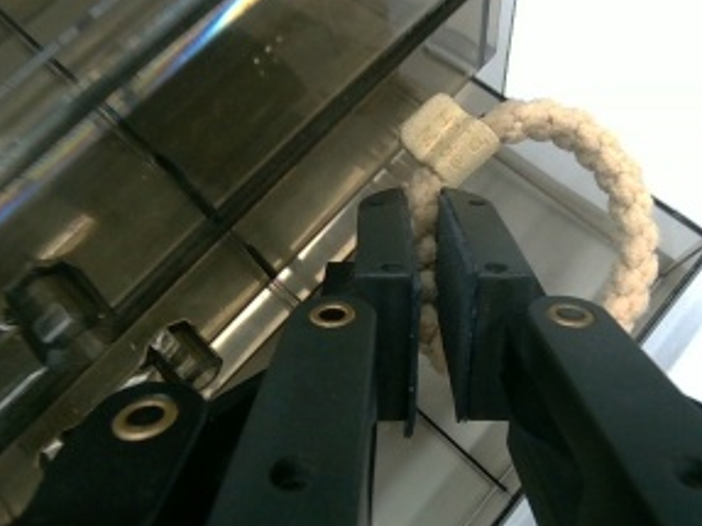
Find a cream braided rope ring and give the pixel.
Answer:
(615, 192)

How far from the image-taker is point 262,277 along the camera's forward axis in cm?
11.6

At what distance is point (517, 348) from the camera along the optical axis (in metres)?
0.077

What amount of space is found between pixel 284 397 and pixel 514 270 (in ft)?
0.130

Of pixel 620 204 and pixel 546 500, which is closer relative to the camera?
pixel 546 500

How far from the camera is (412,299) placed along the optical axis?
84 millimetres

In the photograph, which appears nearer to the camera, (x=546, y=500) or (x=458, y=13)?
(x=546, y=500)

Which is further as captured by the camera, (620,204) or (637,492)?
(620,204)

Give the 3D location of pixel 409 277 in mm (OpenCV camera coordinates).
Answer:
(9, 2, 83)

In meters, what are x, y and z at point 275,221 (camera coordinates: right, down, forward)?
(-0.015, -0.008, 0.106)

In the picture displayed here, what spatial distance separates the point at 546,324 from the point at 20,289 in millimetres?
69

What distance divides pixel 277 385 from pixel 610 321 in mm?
47

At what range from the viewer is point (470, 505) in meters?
0.130

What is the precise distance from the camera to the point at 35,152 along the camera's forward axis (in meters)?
0.061

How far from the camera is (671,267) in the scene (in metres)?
0.143

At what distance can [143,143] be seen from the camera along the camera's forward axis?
70 millimetres

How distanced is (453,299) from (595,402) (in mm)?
33

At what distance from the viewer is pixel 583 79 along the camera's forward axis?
174mm
